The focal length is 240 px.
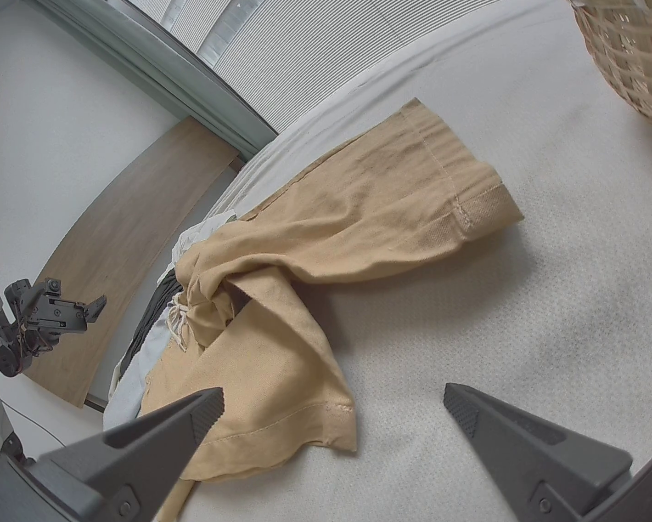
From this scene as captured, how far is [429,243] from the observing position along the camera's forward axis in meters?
0.089

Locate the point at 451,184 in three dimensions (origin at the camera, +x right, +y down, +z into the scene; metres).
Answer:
(0.058, -0.036, 0.101)

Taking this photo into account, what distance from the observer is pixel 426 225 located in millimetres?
94

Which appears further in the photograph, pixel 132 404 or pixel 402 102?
pixel 132 404

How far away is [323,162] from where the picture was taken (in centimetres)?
30.5

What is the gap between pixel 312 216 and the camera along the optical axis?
0.665ft

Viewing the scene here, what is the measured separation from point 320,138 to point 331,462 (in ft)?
1.477

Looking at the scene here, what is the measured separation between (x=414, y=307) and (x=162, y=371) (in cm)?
36.8

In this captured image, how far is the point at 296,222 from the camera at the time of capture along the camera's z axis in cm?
18.9

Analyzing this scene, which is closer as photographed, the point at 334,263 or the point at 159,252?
the point at 334,263

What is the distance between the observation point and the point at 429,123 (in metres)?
0.168

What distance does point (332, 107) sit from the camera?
0.549m

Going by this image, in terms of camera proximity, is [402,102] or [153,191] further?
[153,191]

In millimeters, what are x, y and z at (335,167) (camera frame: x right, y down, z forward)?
(11, -106, 262)

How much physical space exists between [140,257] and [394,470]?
1.145 m

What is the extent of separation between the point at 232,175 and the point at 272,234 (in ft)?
4.416

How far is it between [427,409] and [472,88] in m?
0.260

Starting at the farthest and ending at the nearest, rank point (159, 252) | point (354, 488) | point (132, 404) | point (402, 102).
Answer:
point (159, 252)
point (132, 404)
point (402, 102)
point (354, 488)

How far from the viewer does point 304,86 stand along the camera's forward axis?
1048mm

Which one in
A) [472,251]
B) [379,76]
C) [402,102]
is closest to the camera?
[472,251]

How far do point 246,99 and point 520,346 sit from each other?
1549 millimetres

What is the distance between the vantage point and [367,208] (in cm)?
16.9

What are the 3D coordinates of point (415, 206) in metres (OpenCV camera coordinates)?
(0.043, -0.027, 0.109)
